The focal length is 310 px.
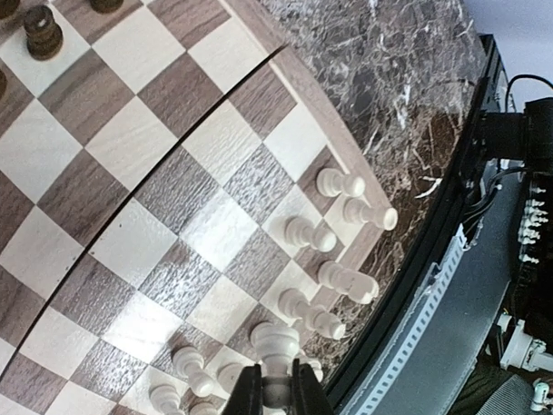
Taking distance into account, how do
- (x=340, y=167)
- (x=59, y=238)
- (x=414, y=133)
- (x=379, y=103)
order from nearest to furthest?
1. (x=59, y=238)
2. (x=340, y=167)
3. (x=379, y=103)
4. (x=414, y=133)

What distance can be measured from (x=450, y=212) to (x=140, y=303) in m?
0.342

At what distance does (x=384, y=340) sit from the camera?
0.292 meters

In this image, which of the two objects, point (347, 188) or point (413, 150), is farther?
point (413, 150)

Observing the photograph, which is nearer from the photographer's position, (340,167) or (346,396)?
(340,167)

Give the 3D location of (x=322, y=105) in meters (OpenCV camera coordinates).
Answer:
(0.026, -0.058, 0.170)

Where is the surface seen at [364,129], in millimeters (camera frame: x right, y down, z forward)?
(68, -60, 229)

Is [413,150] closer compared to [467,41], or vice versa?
[413,150]

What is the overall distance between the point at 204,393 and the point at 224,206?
8.9 cm

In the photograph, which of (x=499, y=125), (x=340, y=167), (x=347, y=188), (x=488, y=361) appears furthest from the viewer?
(x=488, y=361)

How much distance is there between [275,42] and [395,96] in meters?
0.143

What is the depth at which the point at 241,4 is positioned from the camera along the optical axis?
0.437 feet

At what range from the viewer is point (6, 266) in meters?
0.092

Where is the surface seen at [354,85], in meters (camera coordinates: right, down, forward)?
(0.059, -0.091, 0.217)

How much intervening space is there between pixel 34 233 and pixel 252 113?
0.113m

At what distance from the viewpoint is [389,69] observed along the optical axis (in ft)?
0.781

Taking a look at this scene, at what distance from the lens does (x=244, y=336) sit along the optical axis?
0.163 m

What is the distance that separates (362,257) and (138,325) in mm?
149

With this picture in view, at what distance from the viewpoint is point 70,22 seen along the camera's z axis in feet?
0.305

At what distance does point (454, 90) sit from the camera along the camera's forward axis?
31.0 centimetres

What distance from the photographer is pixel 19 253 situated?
95 mm

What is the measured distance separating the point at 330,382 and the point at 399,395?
17.0 centimetres

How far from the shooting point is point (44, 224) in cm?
10.1
